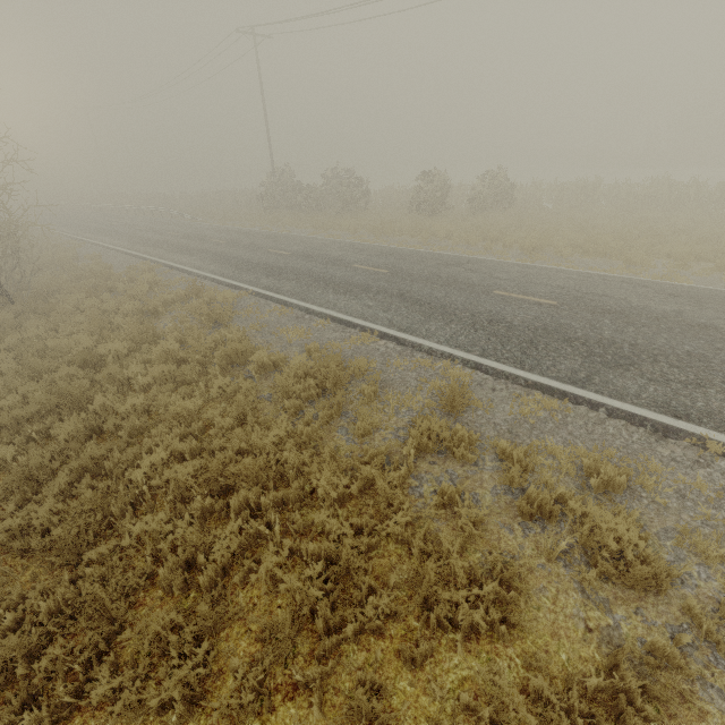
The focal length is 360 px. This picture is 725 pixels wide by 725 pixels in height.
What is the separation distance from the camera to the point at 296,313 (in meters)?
11.2

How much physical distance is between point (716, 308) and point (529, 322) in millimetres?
4494

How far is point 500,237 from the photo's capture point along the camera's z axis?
1722 cm

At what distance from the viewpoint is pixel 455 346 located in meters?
8.34

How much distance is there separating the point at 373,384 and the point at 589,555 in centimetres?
432

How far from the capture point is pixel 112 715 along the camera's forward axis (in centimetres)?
315

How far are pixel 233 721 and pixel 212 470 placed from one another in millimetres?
2818

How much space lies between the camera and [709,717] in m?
3.07

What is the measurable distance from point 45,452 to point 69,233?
31.0 m

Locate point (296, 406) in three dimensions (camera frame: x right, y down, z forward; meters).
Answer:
(-1.27, 0.84, 6.95)

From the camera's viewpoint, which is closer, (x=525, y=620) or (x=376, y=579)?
(x=525, y=620)

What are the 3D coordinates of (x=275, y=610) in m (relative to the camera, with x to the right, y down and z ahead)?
(-0.99, 2.81, 4.12)

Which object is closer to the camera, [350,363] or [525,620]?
[525,620]

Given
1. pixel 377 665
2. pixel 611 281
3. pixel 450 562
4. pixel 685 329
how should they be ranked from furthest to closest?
1. pixel 611 281
2. pixel 685 329
3. pixel 450 562
4. pixel 377 665

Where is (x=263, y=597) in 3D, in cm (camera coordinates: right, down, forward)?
(-116, 275, 425)

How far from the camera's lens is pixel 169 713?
341 centimetres

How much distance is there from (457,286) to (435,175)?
1425cm

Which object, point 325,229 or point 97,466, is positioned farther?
point 325,229

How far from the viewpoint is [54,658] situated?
3869 mm

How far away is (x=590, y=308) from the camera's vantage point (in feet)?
30.4

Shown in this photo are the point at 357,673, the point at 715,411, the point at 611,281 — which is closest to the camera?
the point at 357,673

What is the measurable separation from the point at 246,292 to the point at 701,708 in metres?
13.3
